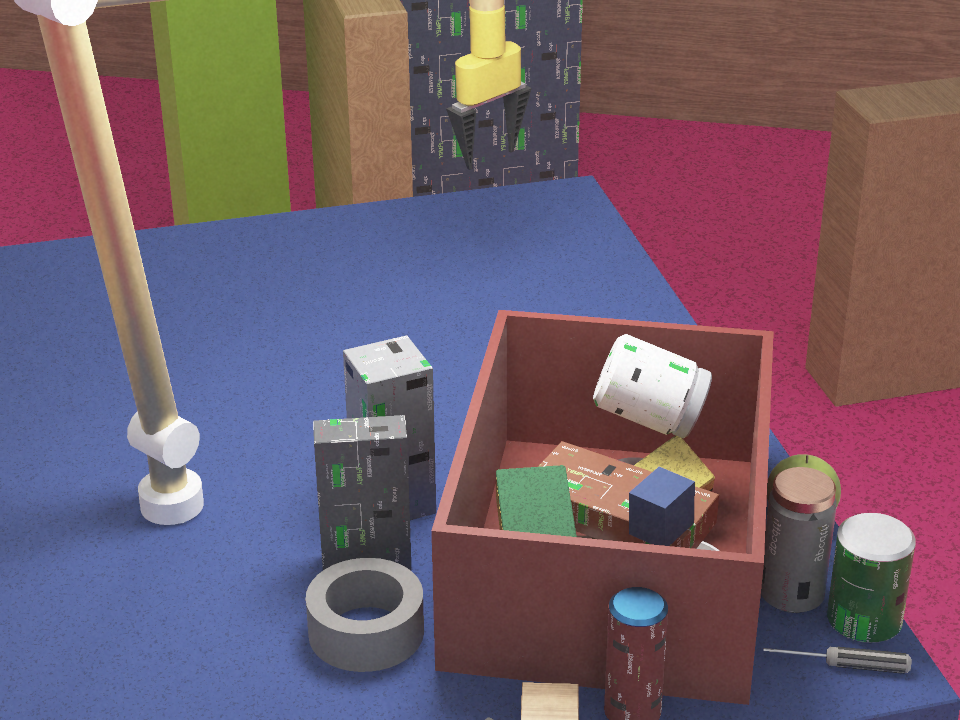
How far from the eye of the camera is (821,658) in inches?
66.24

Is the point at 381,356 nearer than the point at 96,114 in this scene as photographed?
No

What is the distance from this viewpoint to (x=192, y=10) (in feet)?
10.23

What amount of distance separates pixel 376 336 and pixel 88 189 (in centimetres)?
62.1

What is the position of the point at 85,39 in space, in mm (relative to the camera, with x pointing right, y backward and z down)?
(-353, -1553, -287)

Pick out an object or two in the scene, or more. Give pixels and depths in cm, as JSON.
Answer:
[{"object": "jar", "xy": [652, 387], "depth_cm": 177.3}]

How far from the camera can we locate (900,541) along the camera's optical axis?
1.66 meters

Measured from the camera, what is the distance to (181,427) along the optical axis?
5.956ft

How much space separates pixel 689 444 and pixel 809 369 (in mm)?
1694

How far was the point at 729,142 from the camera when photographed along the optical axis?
178.85 inches

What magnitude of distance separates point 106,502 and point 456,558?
0.50m

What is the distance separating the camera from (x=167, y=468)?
1839 mm

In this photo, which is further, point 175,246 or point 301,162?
point 301,162

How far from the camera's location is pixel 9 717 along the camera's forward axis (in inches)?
63.80

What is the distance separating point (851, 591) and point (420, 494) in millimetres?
468

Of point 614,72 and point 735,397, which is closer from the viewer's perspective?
point 735,397

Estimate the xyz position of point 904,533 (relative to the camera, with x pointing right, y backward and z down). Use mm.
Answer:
(409, -1669, 167)

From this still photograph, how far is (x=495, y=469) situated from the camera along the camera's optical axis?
75.28 inches
